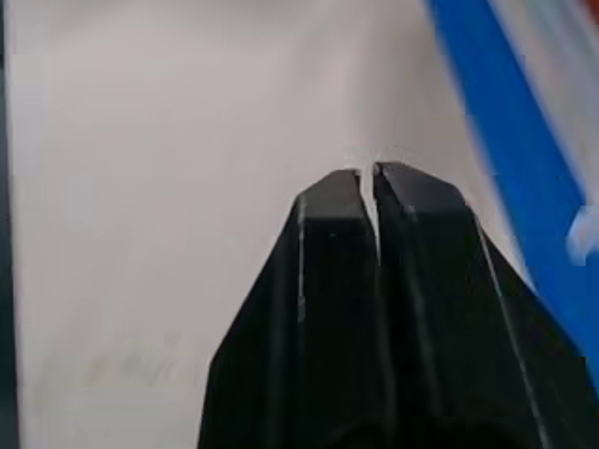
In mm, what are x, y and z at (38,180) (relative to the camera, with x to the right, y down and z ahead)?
(-92, -16, 267)

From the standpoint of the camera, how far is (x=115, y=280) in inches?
9.15

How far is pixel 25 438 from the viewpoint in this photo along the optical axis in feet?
0.675

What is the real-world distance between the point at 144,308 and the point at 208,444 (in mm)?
165

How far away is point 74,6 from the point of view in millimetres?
331

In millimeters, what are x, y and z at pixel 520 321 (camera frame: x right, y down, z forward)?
(20, 8, 66)

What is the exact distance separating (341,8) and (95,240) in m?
0.131

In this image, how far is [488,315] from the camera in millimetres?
66

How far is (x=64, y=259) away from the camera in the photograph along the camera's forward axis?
0.241 metres

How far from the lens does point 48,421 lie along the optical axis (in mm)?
207

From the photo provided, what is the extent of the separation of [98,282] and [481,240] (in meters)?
0.179

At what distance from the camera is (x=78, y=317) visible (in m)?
0.226

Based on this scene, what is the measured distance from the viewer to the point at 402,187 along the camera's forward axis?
0.268ft

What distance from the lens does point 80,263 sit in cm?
24.0

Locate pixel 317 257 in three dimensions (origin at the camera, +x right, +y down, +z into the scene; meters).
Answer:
(0.002, 0.003, 0.070)

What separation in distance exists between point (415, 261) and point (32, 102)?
0.258 metres
